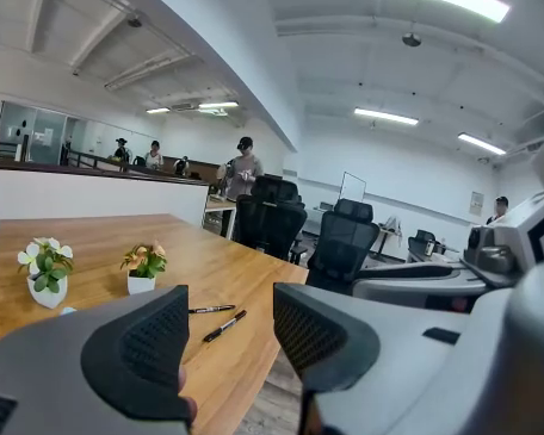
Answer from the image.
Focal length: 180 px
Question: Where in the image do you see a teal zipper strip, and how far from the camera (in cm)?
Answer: not in this picture

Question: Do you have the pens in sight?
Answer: yes

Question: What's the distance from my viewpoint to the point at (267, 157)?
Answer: 465 centimeters

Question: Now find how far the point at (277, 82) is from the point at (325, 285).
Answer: 275 centimeters

